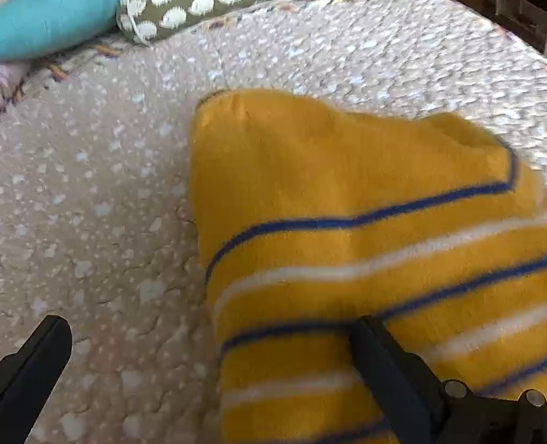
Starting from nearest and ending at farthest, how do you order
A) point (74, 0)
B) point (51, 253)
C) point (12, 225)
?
point (51, 253) < point (12, 225) < point (74, 0)

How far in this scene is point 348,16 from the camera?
41.6cm

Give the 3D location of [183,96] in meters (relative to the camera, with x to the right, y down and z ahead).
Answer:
(-0.093, -0.136, 0.329)

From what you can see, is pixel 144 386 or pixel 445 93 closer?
pixel 144 386

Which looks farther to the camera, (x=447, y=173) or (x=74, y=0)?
(x=74, y=0)

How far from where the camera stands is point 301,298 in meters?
0.112

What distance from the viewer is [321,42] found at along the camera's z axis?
36.2cm

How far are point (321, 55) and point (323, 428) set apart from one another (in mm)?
357

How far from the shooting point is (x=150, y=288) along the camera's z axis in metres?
0.191

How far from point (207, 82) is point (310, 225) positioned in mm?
276

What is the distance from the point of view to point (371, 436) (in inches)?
3.22

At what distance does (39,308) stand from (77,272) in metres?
0.041

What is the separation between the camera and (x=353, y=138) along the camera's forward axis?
0.537 ft

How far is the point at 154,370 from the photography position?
0.158 m

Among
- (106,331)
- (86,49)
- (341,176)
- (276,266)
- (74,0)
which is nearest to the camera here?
(276,266)

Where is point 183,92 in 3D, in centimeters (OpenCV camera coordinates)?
(-9.4, -14.3, 33.4)

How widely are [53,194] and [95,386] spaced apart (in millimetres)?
202

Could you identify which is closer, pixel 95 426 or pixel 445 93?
pixel 95 426

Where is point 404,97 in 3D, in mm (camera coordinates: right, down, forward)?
(125, -112, 275)

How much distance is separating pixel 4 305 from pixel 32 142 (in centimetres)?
25.3

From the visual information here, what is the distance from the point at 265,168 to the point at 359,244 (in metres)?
0.059

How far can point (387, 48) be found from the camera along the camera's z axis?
34.0 centimetres

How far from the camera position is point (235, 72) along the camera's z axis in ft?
1.123
